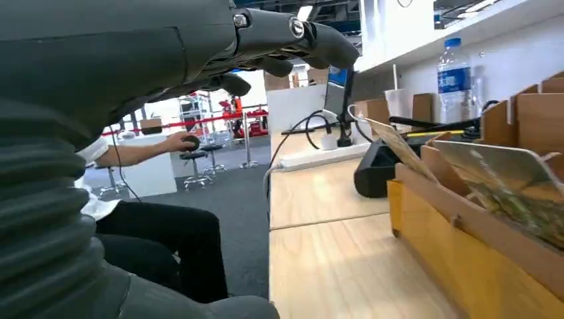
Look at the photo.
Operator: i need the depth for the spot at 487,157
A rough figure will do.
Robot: 4 inches
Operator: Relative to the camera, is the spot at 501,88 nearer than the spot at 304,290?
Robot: no
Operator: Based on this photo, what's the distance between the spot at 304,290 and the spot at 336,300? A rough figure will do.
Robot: 1 inch
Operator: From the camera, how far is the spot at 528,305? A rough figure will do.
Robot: 4 inches
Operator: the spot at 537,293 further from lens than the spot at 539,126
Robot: no
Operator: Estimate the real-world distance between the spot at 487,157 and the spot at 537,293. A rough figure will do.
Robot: 2 inches
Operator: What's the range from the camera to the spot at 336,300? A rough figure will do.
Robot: 7 inches
